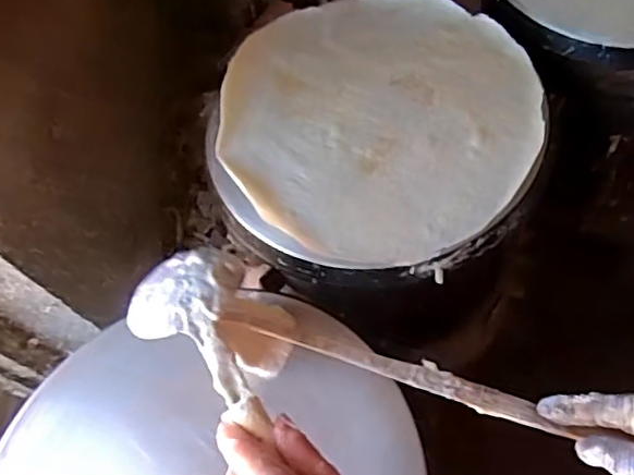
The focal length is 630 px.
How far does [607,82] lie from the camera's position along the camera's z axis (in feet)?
2.40

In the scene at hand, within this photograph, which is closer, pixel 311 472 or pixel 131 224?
pixel 311 472

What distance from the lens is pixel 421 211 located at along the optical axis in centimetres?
61.8

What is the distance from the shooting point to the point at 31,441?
23.95 inches

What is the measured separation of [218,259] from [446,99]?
32.6cm

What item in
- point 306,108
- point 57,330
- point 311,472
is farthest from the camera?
point 57,330

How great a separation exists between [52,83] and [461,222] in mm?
624

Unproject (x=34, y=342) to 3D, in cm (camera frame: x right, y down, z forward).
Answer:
(-40.9, 15.4, 100.7)

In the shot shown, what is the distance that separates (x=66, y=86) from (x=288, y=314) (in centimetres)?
56.1

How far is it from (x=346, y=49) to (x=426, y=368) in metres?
0.42

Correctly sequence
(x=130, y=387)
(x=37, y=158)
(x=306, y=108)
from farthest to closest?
(x=37, y=158) → (x=306, y=108) → (x=130, y=387)

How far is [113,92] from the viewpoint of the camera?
3.599ft

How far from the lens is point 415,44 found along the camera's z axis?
2.389 ft

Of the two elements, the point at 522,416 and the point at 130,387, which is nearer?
the point at 522,416

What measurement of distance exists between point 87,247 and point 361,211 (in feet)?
1.70

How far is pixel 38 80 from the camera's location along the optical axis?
892 mm

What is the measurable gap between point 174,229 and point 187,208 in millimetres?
45

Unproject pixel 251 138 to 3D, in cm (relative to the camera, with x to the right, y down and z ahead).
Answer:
(-6.8, -10.8, 69.6)

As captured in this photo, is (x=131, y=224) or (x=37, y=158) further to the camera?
(x=131, y=224)

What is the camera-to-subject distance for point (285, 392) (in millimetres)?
578

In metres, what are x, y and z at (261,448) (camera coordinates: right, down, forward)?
(-0.033, 0.134, 0.415)

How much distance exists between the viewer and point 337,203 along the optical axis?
64.4cm

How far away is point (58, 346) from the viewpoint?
1.04m
